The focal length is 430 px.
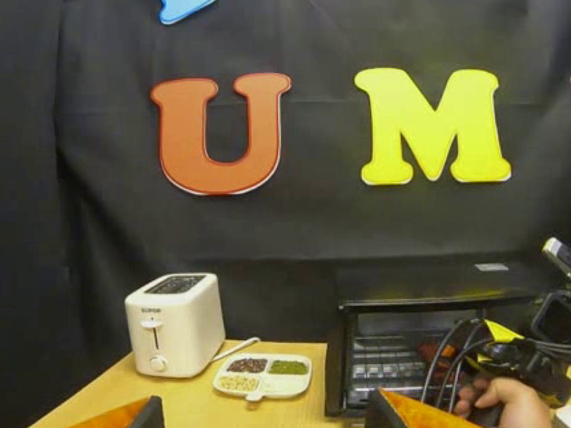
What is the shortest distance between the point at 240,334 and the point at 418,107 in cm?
67.0

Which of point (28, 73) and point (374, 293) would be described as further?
point (28, 73)

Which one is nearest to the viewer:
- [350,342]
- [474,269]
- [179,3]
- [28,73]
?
[350,342]

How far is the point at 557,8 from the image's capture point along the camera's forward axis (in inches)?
31.43

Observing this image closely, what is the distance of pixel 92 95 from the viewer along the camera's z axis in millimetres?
835

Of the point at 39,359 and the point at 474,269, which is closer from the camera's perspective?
the point at 474,269

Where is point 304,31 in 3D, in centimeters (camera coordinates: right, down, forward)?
(4.5, -46.5, 87.2)

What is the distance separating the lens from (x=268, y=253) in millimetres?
863

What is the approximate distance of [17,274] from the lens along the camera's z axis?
2.358 ft

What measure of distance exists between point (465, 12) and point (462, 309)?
79.9 cm

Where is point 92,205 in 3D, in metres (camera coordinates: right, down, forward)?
(-0.431, -0.023, 0.883)

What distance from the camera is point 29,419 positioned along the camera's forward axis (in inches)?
27.05

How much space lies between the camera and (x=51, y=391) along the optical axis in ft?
2.473

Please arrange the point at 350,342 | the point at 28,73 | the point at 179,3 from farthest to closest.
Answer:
the point at 179,3 > the point at 28,73 > the point at 350,342

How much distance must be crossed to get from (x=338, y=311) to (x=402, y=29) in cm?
74.1

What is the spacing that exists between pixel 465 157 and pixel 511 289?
441mm

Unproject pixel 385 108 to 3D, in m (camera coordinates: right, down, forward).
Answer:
(0.213, -0.255, 0.861)

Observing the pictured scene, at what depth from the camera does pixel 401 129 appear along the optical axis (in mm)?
859

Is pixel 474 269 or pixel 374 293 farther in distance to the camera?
pixel 474 269

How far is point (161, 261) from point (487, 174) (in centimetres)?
73.4

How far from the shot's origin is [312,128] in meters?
0.871

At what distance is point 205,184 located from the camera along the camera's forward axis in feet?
2.865

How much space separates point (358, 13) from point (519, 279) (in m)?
0.722
